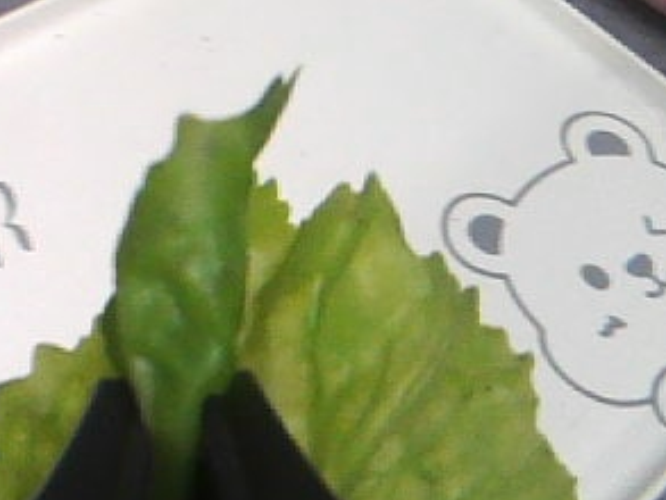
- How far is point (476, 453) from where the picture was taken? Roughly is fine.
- 0.14 meters
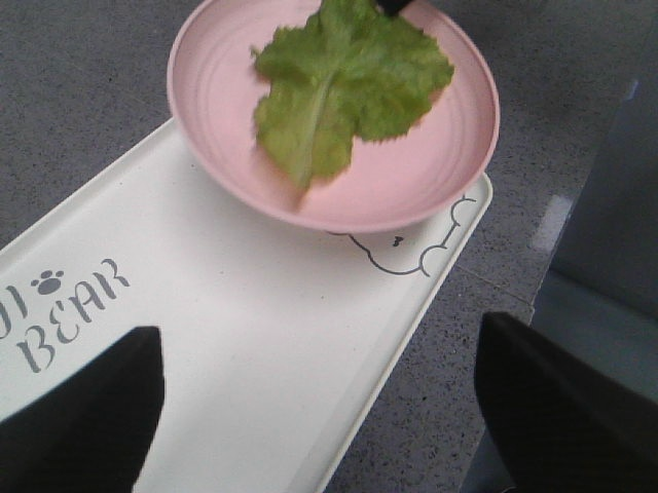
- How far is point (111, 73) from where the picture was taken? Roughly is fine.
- 0.50 meters
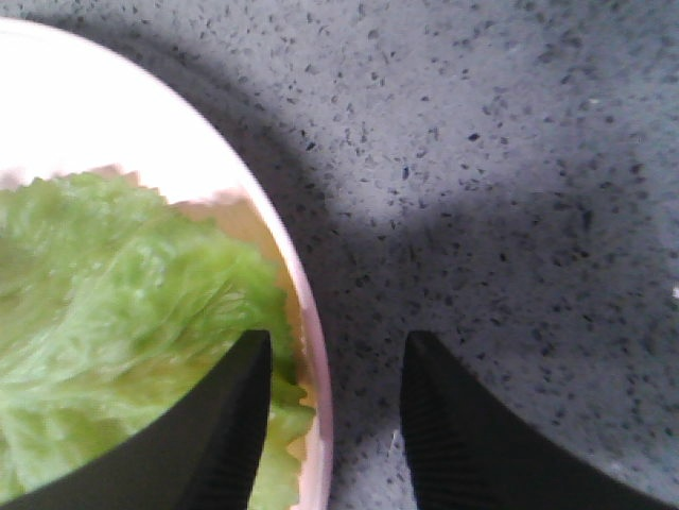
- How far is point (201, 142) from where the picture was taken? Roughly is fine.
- 0.13 meters
